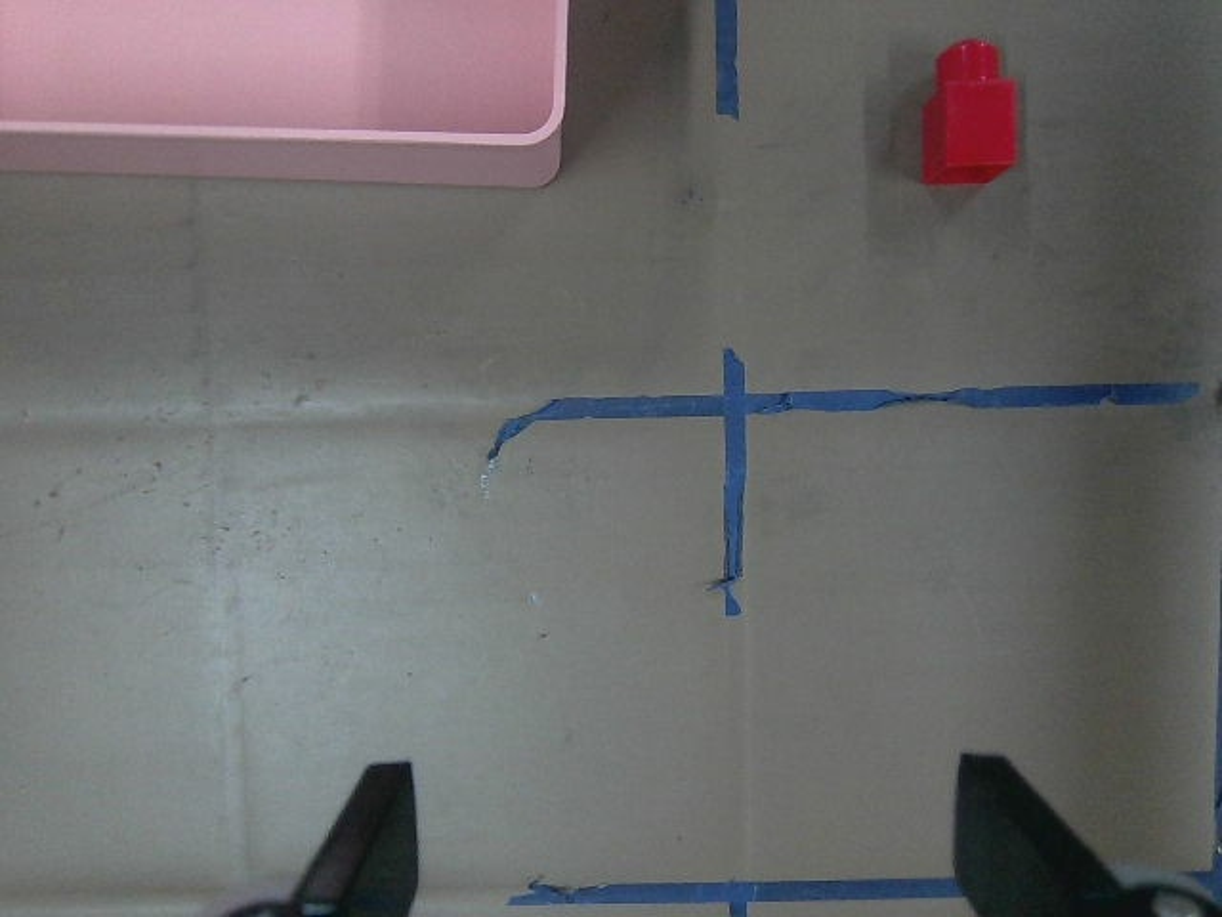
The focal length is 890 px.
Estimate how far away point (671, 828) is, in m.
0.437
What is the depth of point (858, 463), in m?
0.424
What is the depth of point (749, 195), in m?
0.416
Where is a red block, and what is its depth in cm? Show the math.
Location: (974, 106)
Opposite edges: (969, 41), (969, 182)
Apparent size = 182 - 41 = 141 px
Real size ≈ 5.9 cm
Depth = focal length * real size / apparent size = 890 * 5.9 / 141 = 37.2 cm
